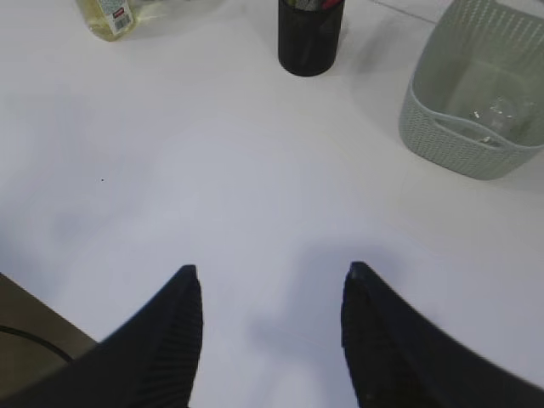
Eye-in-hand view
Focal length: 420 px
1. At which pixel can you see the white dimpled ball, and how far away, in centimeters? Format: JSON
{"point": null, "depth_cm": null}
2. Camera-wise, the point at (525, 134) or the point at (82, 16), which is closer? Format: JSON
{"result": "point at (525, 134)"}
